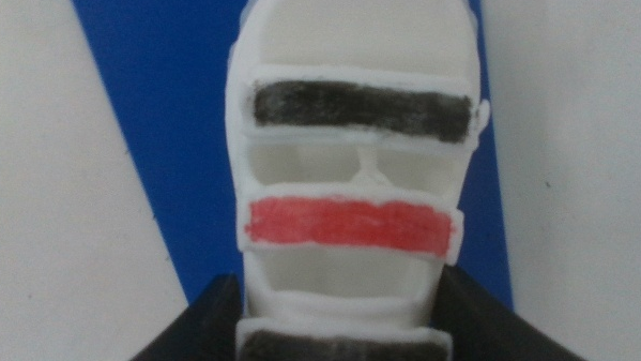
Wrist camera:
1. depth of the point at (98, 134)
approx. 13.9 cm
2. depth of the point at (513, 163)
approx. 15.3 cm
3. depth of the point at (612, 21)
approx. 13.7 cm
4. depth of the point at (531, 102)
approx. 14.6 cm
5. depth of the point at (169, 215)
approx. 15.0 cm
